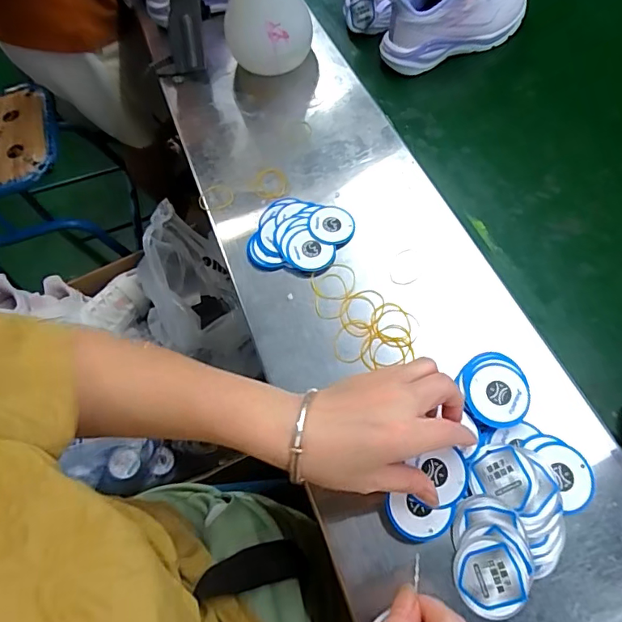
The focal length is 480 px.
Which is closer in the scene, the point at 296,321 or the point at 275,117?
the point at 296,321

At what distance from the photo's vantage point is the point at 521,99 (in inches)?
22.04

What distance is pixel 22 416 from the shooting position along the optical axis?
0.929 feet

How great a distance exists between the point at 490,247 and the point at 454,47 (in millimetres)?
300

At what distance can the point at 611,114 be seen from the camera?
1.707 feet

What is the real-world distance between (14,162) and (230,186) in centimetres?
64.4

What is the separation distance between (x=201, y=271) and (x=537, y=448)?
605 mm

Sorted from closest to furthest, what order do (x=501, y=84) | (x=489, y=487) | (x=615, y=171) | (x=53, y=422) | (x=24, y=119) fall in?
1. (x=53, y=422)
2. (x=489, y=487)
3. (x=615, y=171)
4. (x=501, y=84)
5. (x=24, y=119)

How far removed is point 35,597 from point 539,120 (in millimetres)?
619

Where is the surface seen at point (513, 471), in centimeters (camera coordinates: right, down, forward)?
(15.4, 11.7, 36.4)

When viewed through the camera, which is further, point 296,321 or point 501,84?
point 501,84

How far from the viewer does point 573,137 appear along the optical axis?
0.522m

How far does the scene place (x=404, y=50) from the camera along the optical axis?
581mm

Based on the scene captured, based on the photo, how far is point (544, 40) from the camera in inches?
23.31

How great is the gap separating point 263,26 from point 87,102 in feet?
1.773

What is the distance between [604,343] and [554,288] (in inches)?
2.65

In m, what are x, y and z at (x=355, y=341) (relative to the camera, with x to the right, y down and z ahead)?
(0.043, 0.025, 0.443)

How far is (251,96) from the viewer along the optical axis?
60.3 cm

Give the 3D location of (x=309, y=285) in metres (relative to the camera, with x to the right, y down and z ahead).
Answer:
(0.001, -0.030, 0.477)

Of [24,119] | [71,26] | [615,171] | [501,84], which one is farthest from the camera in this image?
[24,119]

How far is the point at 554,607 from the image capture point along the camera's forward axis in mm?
341

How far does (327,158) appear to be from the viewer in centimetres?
54.1

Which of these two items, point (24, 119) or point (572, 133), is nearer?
point (572, 133)
